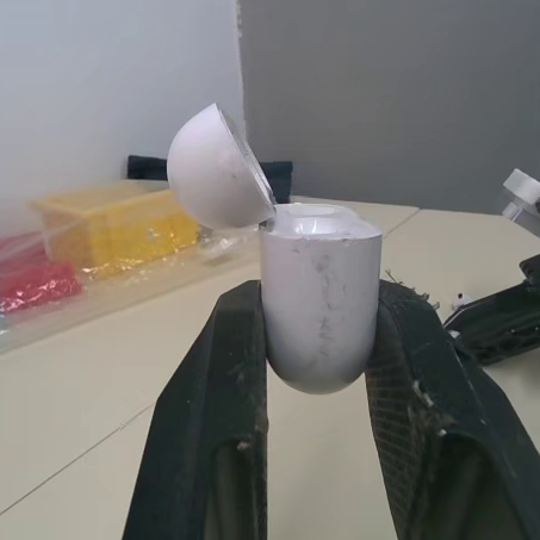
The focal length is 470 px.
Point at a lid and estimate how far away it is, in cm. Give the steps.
Pixel: (219, 166)
Opposite edges: (185, 125), (245, 226)
Span in the image = √((245 - 185)² + (226 - 125)²) = 117 px
Physical span ≈ 2.0 cm
Depth = focal length · physical span / span in the image = 470 · 2.0 / 117 = 8.0 cm
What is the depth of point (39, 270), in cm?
42.6
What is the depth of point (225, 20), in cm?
87.7
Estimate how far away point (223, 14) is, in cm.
87.2
